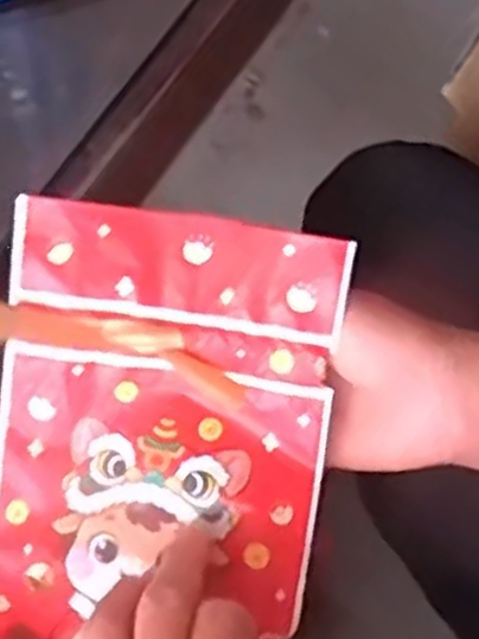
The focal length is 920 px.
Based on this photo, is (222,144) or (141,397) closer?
(141,397)

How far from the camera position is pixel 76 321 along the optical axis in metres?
0.401

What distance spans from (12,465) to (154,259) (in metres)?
0.117

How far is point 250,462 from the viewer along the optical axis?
16.10 inches

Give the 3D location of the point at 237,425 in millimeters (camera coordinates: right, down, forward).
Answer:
(-1, 47, 412)

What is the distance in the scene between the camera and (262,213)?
0.973 meters

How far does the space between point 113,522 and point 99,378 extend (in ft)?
0.211

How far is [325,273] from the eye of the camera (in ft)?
1.278

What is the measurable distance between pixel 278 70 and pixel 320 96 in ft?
0.175

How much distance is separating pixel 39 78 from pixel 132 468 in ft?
1.375

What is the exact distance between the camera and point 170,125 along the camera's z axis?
949mm

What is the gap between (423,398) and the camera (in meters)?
0.394

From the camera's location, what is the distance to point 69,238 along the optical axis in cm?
39.7

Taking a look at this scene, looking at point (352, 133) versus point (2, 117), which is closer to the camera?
point (2, 117)

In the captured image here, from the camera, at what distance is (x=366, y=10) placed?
0.953 m

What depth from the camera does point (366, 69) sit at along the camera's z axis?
97.2 cm

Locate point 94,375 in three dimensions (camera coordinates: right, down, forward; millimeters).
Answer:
(-65, 25, 412)

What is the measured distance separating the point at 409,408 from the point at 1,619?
0.201m

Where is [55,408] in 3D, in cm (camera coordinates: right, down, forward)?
(-8.3, 4.0, 41.3)

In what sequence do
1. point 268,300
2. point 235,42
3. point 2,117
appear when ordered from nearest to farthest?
point 268,300, point 2,117, point 235,42

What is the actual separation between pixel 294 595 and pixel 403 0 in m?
0.730

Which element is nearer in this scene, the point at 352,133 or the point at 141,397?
the point at 141,397

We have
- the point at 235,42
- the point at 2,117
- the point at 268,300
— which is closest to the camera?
the point at 268,300
